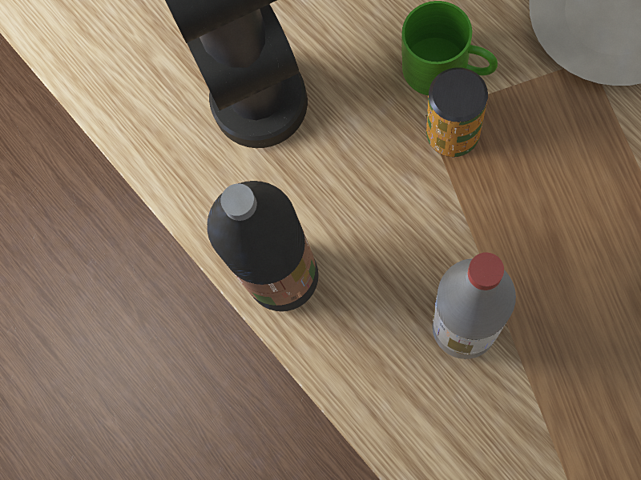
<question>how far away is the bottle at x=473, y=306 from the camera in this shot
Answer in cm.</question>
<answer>85.5 cm</answer>
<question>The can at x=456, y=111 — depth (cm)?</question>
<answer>101.9 cm</answer>
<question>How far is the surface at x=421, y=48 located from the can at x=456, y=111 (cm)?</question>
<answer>18.4 cm</answer>
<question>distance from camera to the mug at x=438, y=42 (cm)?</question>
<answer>117.1 cm</answer>
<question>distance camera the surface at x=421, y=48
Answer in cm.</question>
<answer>117.2 cm</answer>
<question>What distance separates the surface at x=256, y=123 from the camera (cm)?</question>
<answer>113.2 cm</answer>
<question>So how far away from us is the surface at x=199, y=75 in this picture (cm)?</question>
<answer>119.4 cm</answer>
